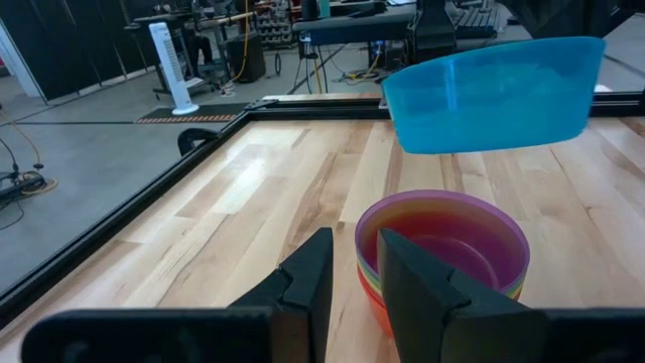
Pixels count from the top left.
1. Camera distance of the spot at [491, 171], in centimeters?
I'd say 46.4 centimeters.
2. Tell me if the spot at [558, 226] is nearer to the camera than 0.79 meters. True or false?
True.
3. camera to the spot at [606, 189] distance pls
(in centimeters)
41.4 centimeters.
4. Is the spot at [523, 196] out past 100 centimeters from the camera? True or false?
False.
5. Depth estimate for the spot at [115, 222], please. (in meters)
Its depth is about 0.414 meters.
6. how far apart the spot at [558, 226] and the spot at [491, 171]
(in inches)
They're about 4.9 inches apart.
